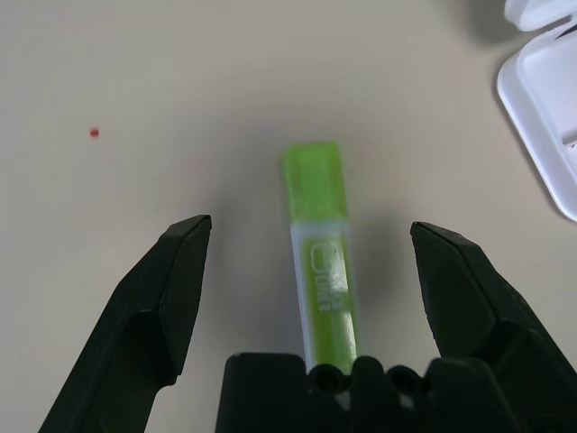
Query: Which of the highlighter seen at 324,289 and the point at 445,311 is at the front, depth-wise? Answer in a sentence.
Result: Pretty sure it's the point at 445,311.
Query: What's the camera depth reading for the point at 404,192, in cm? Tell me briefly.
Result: Estimated at 15.5 centimeters.
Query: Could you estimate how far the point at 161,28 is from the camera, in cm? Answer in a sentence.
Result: The point at 161,28 sits about 16.6 centimeters away.
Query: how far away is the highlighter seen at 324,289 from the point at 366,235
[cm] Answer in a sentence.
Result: I'd say 3.1 centimeters.
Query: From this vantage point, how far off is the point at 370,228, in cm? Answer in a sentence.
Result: The camera is 15.5 centimeters from the point at 370,228.
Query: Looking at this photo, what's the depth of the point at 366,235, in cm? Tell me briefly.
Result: Around 15.4 centimeters.
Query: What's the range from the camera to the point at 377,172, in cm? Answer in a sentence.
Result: I'd estimate 15.7 centimeters.
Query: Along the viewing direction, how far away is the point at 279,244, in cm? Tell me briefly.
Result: Estimated at 15.4 centimeters.
